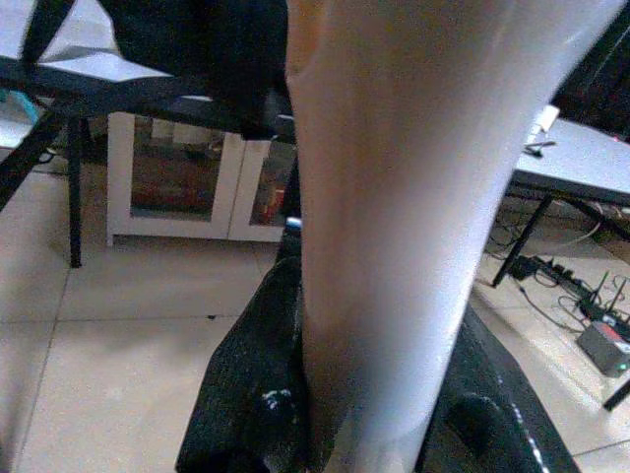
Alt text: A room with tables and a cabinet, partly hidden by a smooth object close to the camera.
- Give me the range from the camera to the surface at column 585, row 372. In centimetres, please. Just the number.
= 125.3
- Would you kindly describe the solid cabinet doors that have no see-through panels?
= The cabinet doors actually do have see-through panels, with some items visible behind them.
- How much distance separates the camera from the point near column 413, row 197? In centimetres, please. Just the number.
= 5.2
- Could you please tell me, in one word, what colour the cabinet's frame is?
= White
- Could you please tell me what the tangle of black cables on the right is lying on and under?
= The cables are lying on the tiled floor, under the table on the right.
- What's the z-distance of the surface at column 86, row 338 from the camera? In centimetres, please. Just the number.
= 86.6
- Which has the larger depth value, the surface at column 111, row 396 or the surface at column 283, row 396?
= surface at column 111, row 396
